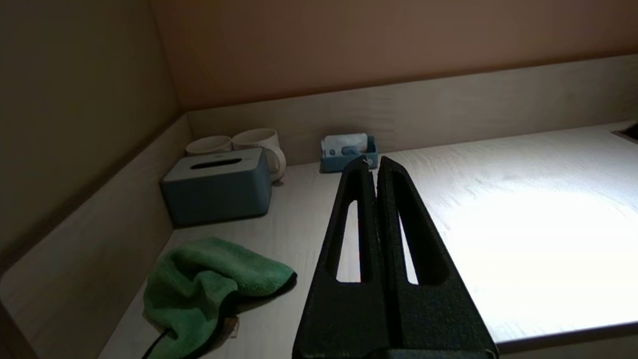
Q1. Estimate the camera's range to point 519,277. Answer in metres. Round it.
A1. It's roughly 0.43 metres from the lens.

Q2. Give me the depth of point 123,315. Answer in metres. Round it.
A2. About 0.48 metres from the camera.

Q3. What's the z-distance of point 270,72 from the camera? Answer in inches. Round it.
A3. 30 inches or so.

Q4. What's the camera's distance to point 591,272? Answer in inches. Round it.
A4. I'd say 17 inches.

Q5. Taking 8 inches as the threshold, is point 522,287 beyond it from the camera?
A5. yes

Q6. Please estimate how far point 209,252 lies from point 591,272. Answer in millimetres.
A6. roughly 454 millimetres

